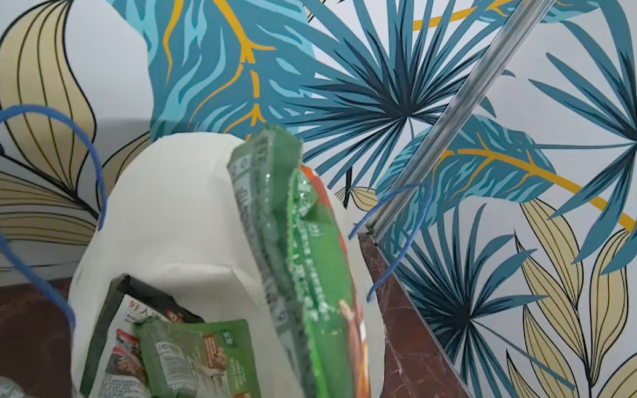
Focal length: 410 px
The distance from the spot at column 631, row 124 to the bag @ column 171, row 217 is 63 cm.
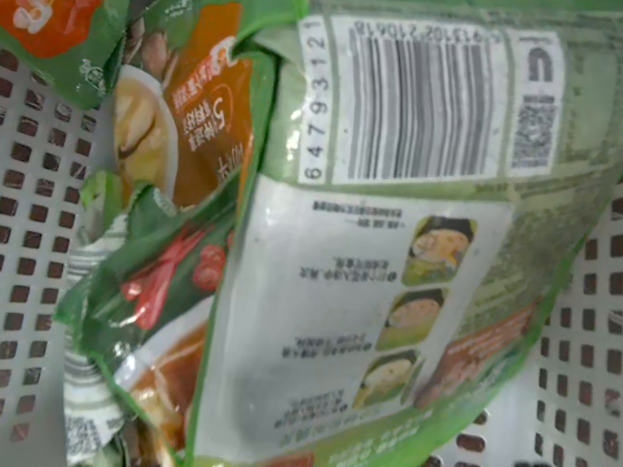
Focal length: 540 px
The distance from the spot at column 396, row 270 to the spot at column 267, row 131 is 4 cm.
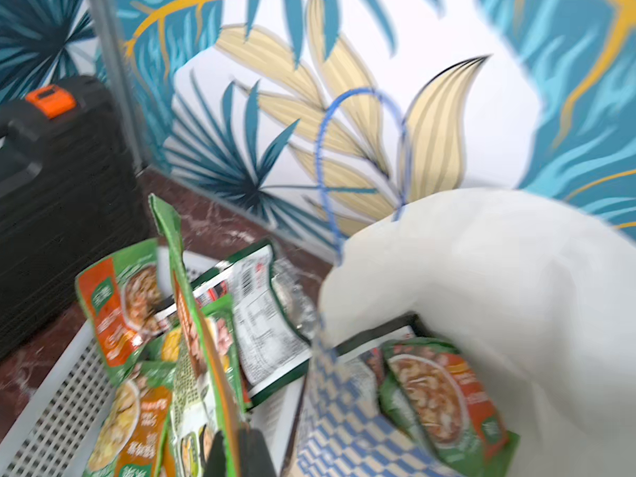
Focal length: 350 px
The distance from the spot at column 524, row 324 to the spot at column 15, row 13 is 78 cm.
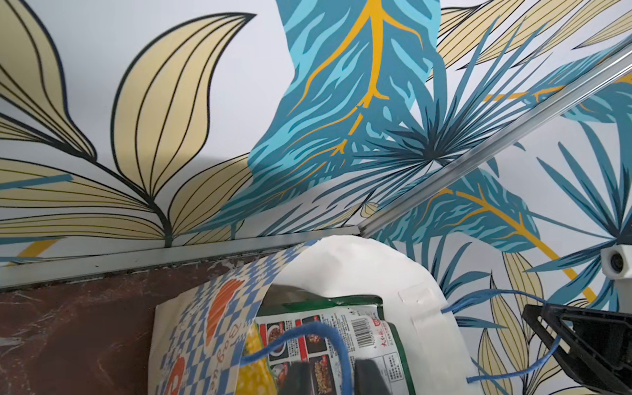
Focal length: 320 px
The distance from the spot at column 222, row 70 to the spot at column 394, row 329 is 33 cm.
